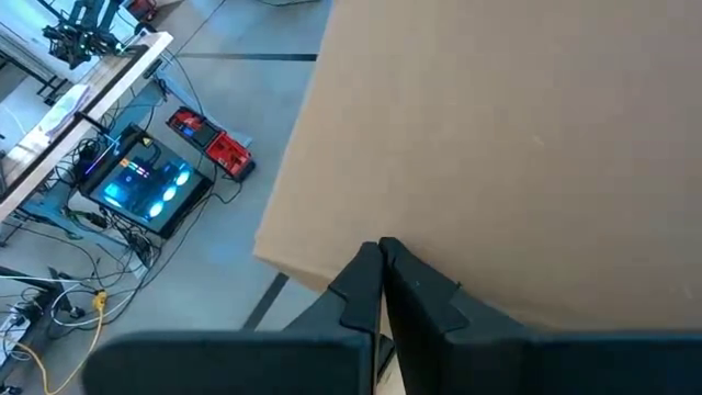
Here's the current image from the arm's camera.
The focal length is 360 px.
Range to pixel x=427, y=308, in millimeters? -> 67
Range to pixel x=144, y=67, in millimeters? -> 1828
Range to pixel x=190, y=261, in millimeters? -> 2022
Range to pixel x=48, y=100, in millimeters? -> 2233
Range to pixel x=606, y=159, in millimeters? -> 102
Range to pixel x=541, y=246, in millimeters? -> 103
